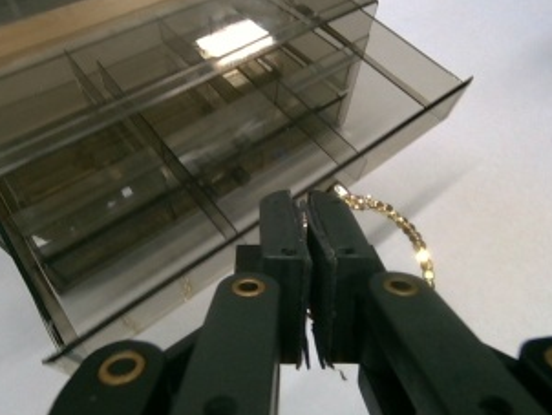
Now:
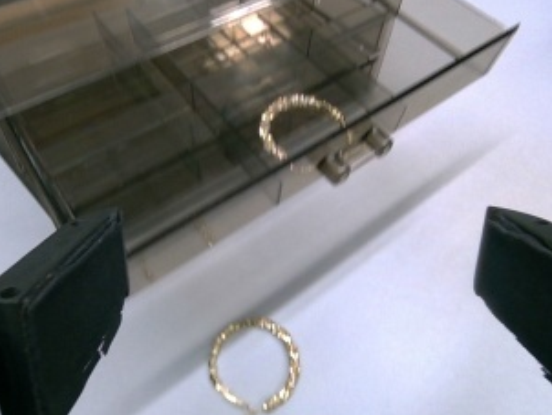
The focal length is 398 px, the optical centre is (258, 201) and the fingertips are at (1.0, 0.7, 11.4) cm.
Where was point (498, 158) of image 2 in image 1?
[462, 190]
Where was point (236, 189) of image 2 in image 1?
[213, 250]
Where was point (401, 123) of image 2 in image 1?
[364, 172]
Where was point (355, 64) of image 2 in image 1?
[318, 106]
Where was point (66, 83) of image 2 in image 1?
[41, 149]
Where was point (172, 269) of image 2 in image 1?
[156, 320]
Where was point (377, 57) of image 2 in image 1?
[346, 94]
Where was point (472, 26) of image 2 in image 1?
[433, 76]
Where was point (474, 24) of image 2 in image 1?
[435, 74]
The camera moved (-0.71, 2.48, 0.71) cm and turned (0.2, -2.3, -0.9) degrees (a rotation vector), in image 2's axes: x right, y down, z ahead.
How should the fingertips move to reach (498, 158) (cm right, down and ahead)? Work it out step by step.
Same point in image 1: (462, 190)
Lens distortion: small
With the camera's turn undone = (462, 190) rotated by (-0.2, 2.3, 0.9) degrees = (483, 195)
Parallax in y = 195 - 158 = 37 px
Pixels from centre = 195 - 201 = -6 px
Depth = (focal length * move down - pixels from centre * move ahead) / parallax = (398 * 2.48 - (-6) * 0.71) / 37 = (987.04 - (-4.26)) / 37 = 991.3 / 37 = 26.8 cm
Right of the camera = (x - centre x) * depth / focal length = (498 - 258) * 26.8 / 398 = 16.2 cm
Down from the camera = (y - centre y) * depth / focal length = (158 - 201) * 26.8 / 398 = -2.9 cm
Offset = (right, down, depth) - fingertips = (16.2, -2.9, 26.8) - (1.0, 0.7, 11.4) = (15.2, -3.6, 15.4) cm
Between the fingers? no
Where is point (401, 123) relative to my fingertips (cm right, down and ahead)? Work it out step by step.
Same point in image 1: (364, 172)
Lens distortion: small
With the camera's turn undone = (364, 172) rotated by (-0.2, 2.3, 0.9) degrees = (382, 175)
Parallax in y = 175 - 123 = 52 px
Pixels from centre = 175 - 201 = -26 px
Depth = (focal length * move down - pixels from centre * move ahead) / parallax = (398 * 2.48 - (-26) * 0.71) / 52 = (987.04 - (-18.46)) / 52 = 1005.5 / 52 = 19.3 cm
Right of the camera = (x - centre x) * depth / focal length = (401 - 258) * 19.3 / 398 = 6.9 cm
Down from the camera = (y - centre y) * depth / focal length = (123 - 201) * 19.3 / 398 = -3.8 cm
Offset = (right, down, depth) - fingertips = (6.9, -3.8, 19.3) - (1.0, 0.7, 11.4) = (5.9, -4.5, 7.9) cm
Between the fingers? no
